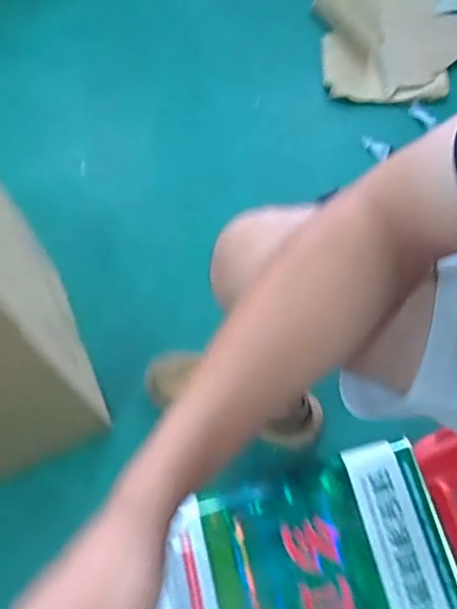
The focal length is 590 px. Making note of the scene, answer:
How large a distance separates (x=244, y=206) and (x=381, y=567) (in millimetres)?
738

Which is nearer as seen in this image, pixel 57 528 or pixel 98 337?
pixel 57 528

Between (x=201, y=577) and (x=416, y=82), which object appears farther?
(x=416, y=82)

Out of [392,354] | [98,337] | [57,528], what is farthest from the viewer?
[98,337]

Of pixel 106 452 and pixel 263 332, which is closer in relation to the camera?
pixel 263 332

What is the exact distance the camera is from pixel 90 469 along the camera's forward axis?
979 millimetres

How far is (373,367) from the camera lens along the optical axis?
19.60 inches

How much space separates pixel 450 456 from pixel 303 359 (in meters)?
0.49

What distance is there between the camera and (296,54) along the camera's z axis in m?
1.19

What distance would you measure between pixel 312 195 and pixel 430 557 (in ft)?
2.38

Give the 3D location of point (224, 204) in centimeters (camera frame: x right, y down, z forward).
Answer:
(-0.1, -20.8, 120.3)

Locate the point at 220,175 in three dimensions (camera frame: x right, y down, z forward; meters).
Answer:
(-0.011, -0.267, 1.206)

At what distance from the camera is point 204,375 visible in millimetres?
381

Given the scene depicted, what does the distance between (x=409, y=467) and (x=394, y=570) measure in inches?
4.29

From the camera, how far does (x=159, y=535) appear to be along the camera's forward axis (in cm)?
35.0

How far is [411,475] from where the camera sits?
2.216 ft

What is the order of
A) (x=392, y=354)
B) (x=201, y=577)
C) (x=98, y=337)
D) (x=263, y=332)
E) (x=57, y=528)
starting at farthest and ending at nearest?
(x=98, y=337) → (x=57, y=528) → (x=201, y=577) → (x=392, y=354) → (x=263, y=332)

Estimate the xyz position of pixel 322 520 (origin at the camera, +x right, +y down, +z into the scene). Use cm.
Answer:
(11.0, 23.8, 67.2)

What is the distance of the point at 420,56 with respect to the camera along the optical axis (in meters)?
1.21

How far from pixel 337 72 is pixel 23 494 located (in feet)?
3.17

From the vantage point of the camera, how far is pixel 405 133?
3.631ft

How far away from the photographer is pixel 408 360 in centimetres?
48.4

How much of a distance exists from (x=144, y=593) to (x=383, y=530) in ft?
1.32
